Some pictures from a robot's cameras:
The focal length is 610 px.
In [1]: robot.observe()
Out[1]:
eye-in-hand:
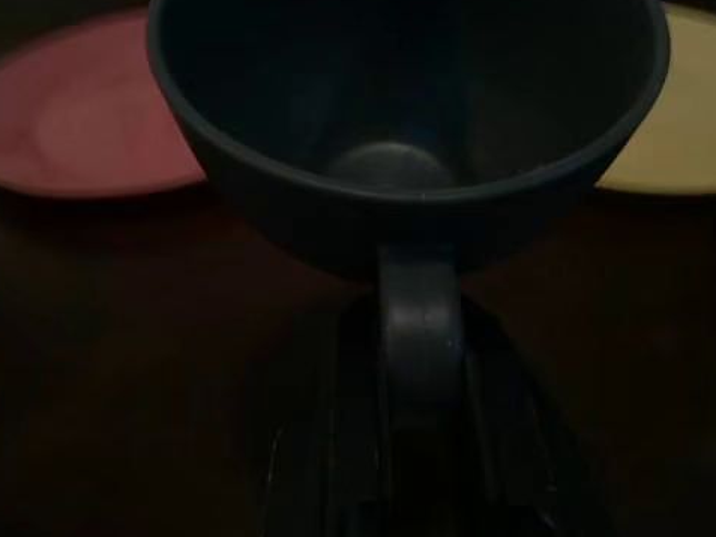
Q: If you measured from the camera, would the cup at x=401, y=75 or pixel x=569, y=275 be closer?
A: the cup at x=401, y=75
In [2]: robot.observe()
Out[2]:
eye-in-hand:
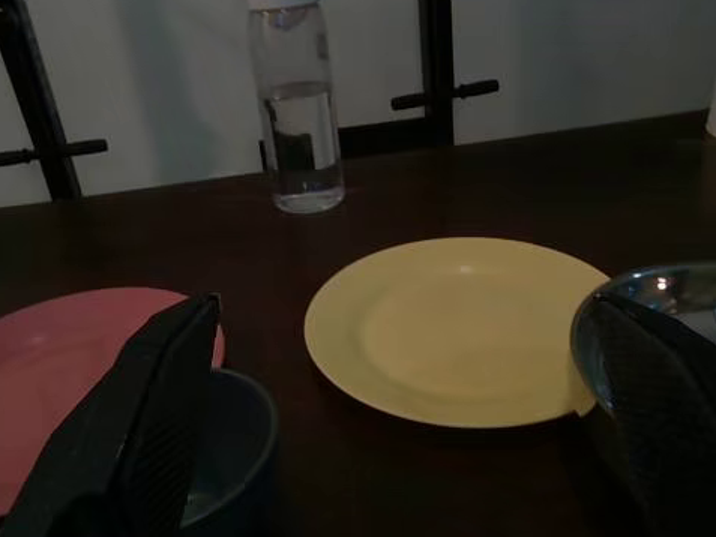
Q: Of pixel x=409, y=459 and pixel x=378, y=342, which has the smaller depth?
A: pixel x=409, y=459
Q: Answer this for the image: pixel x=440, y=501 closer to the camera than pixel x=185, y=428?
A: nope
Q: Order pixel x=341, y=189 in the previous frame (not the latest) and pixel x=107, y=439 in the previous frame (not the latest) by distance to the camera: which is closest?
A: pixel x=341, y=189 in the previous frame (not the latest)
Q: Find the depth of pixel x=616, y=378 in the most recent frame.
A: 100 millimeters
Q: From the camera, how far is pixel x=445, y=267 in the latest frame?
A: 462 millimeters
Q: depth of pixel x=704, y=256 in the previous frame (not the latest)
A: 234 millimeters
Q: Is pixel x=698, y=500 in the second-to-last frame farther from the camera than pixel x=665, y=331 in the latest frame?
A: yep
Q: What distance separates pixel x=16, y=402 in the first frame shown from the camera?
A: 198 millimeters
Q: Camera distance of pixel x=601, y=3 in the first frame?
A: 115 millimeters
